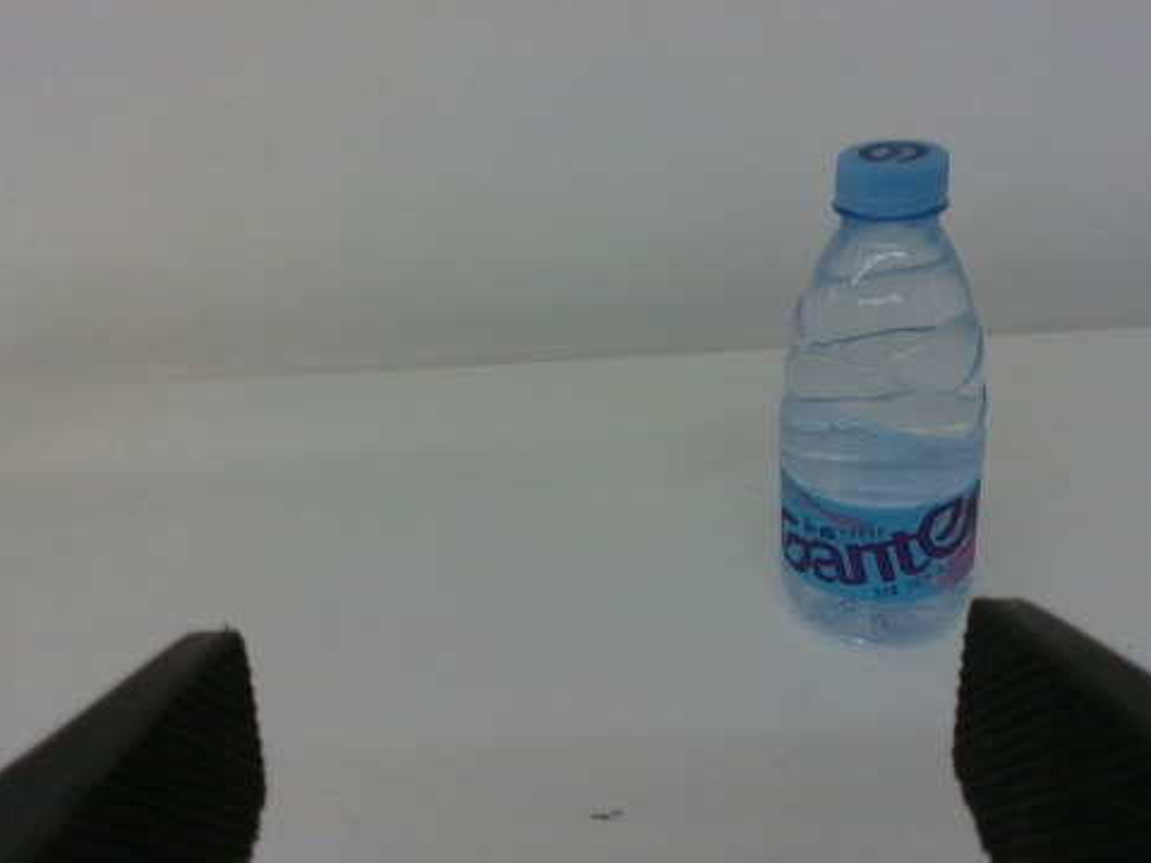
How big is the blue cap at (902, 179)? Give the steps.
Actual size: about 3.0 cm
Edge pixels: (838, 179), (948, 179)
Apparent size = 948 - 838 = 110 px
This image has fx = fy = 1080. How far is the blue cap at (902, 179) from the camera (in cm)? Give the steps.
Distance from the camera = focal length * actual size / apparent size = 1080 * 3.0 / 110 = 29.5 cm
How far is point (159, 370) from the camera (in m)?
0.681
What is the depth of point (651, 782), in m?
0.336
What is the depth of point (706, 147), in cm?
60.5
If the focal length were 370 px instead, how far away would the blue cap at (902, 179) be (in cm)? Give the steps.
Distance from the camera = focal length * actual size / apparent size = 370 * 3.0 / 110 = 10.1 cm
